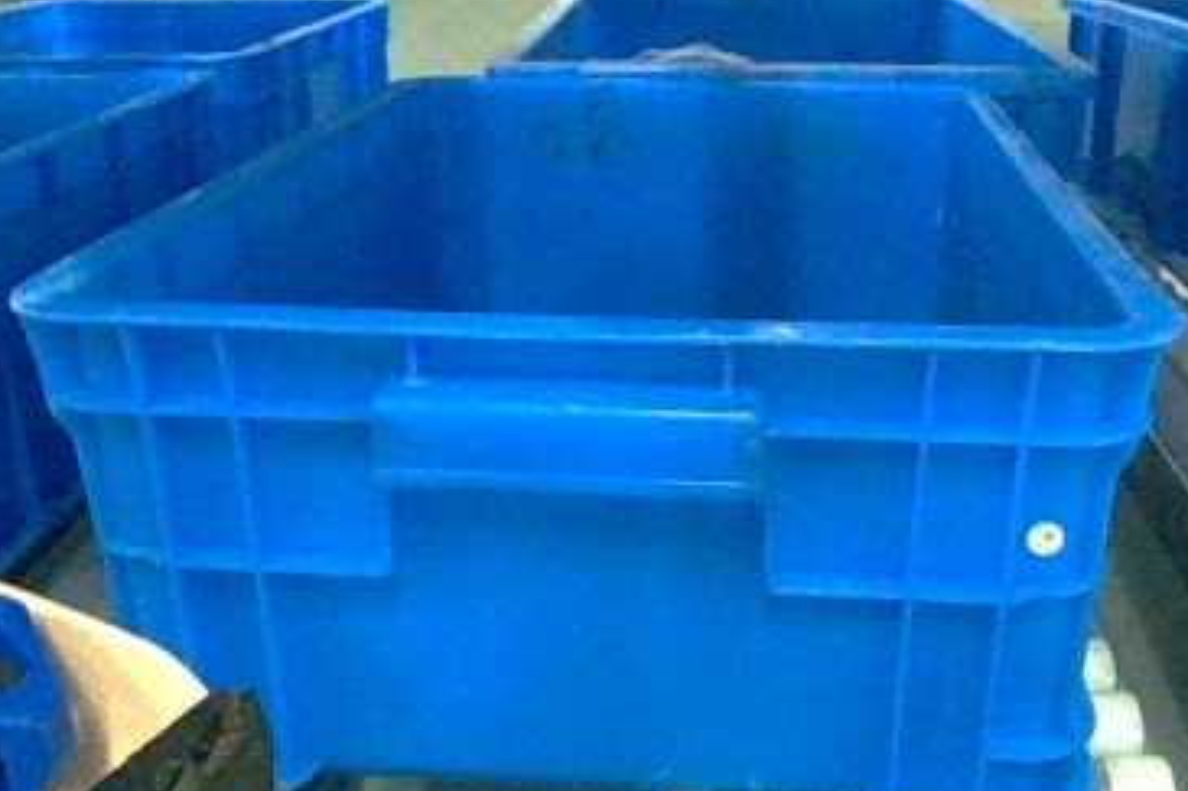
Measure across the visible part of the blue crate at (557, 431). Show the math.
True size ~ 29.0 cm
Endpoints: (53, 399), (1122, 468)
Size in pixels = sqrt((1122 - 53)**2 + (468 - 399)**2) = 1071 px
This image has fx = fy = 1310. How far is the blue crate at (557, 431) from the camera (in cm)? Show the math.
Depth = focal length * true size / size in pixels = 1310 * 29.0 / 1071 = 35.5 cm
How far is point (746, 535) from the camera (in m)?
0.36
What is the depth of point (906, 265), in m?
0.74
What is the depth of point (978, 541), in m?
0.35
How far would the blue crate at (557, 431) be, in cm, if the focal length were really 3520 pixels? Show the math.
Depth = focal length * true size / size in pixels = 3520 * 29.0 / 1071 = 95.3 cm
